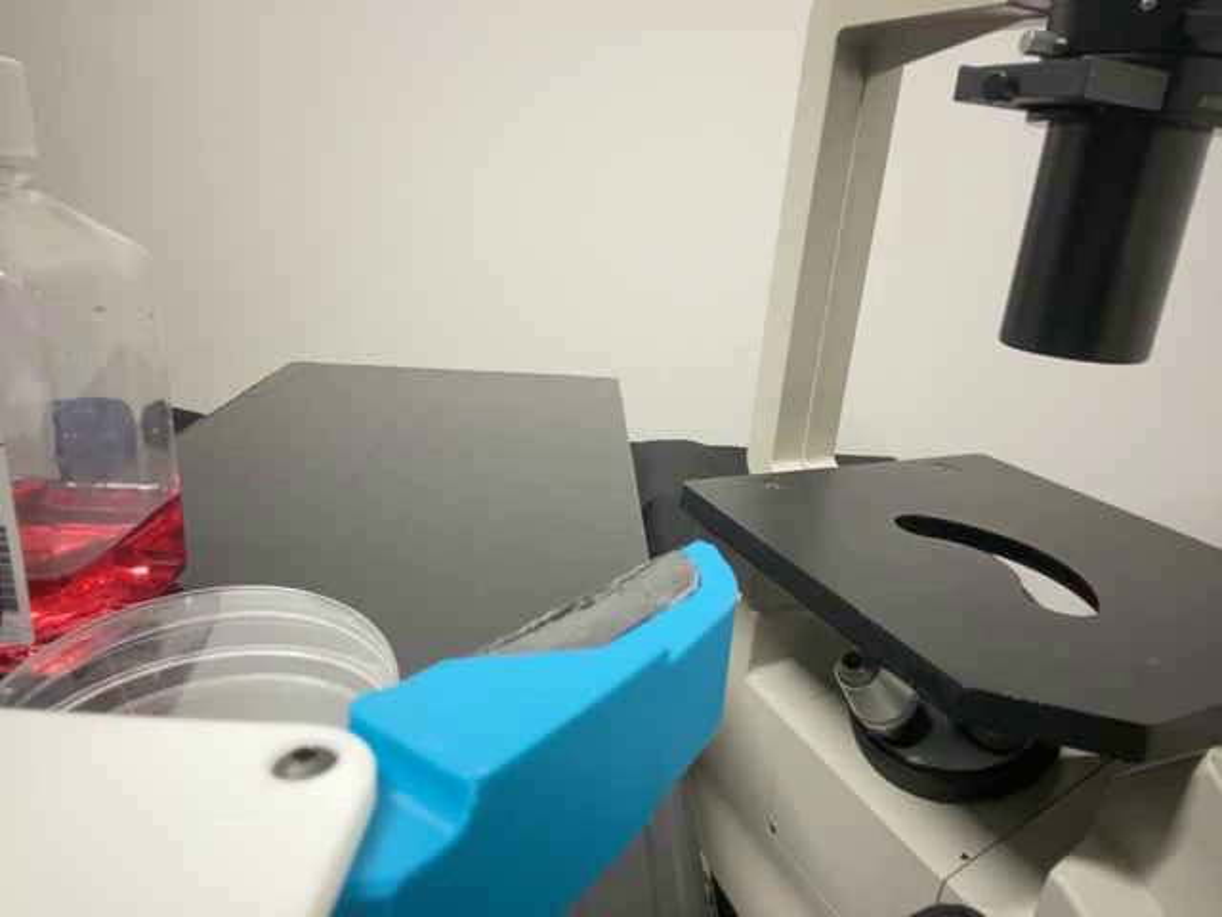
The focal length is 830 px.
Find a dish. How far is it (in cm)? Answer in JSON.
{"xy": [193, 656], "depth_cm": 22.8}
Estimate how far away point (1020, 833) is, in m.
0.29
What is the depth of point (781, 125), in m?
0.97
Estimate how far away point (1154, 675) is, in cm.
23.7
